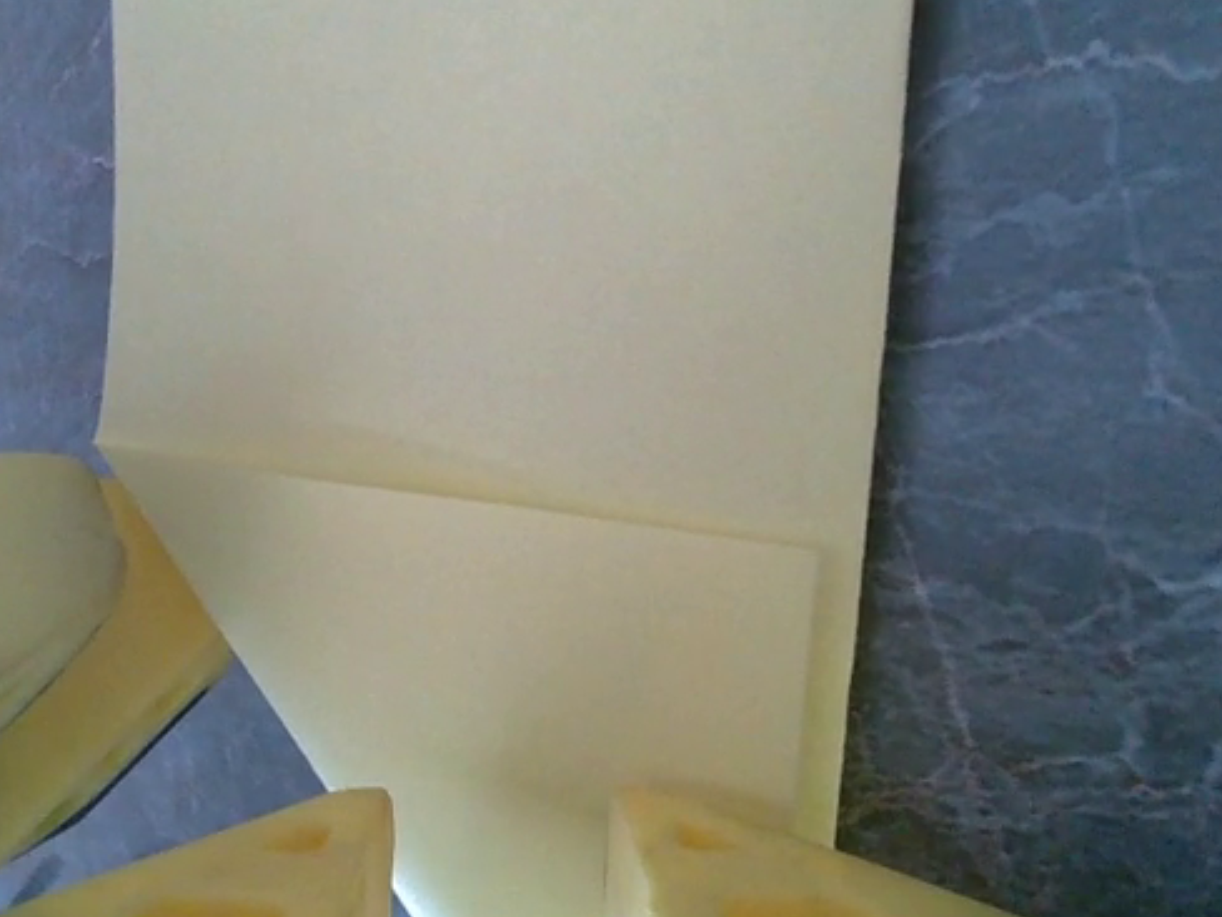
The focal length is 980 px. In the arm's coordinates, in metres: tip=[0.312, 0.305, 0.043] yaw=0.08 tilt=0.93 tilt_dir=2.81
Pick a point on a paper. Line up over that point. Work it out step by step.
Paper: pixel (507, 166)
Where the gripper would land: (567, 806)
Gap right in the picture ~ -0.013 m
Gap up in the picture ~ 0.064 m
Picture right, in the arm's axes = (cos(yaw), sin(yaw)) = (cos(0.08), sin(0.08)) = (0.997, 0.080)
Picture up, in the arm's axes = (-sin(yaw), cos(yaw)) = (-0.080, 0.997)
Move = gap right * picture right + gap up * picture up = -0.013 * (0.997, 0.080) + 0.064 * (-0.080, 0.997) = (-0.018, 0.063) m
Goal = tip + move = (0.312, 0.305) + (-0.018, 0.063) = (0.294, 0.368) m
Length of the move = sqrt((-0.018)**2 + 0.063**2) = 0.066 m
Lined up before the move (within 0.02 m)? 0.066 >= 0.02, so no
